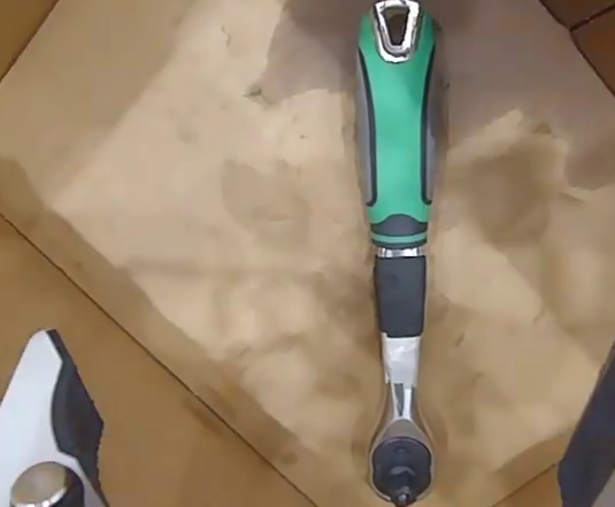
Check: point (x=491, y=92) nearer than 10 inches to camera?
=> yes
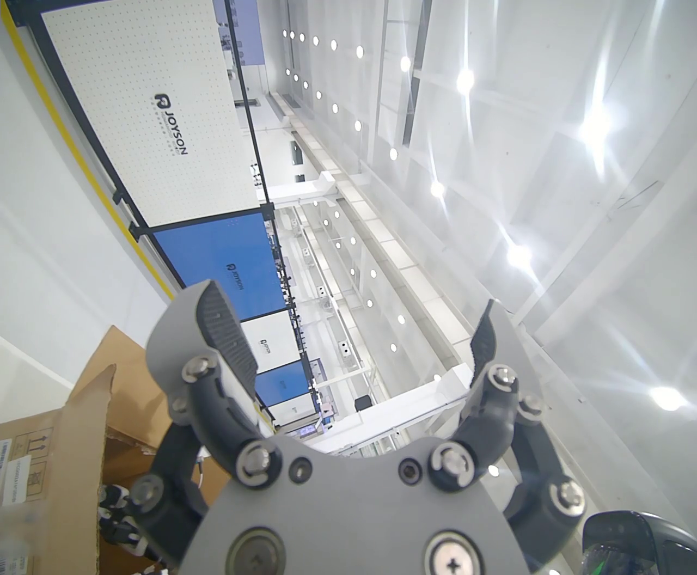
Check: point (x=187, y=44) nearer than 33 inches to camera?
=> no
